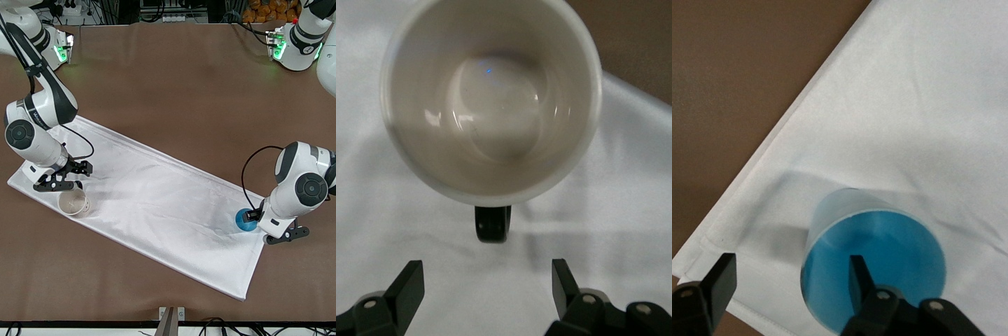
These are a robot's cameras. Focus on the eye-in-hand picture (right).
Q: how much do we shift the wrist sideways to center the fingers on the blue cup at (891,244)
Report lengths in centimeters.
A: 7.0 cm to the right
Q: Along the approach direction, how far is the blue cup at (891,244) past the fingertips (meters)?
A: Roughly 0.034 m
